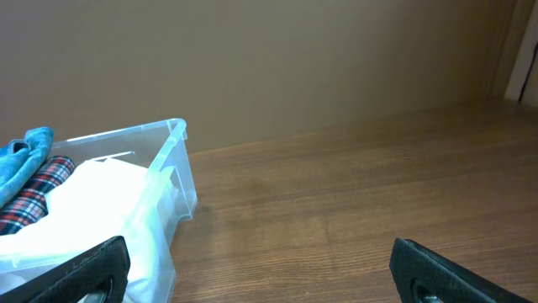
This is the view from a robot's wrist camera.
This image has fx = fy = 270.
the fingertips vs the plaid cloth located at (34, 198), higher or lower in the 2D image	lower
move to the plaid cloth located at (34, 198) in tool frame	11.2 inches to the left / 4.7 inches down / 7.9 inches forward
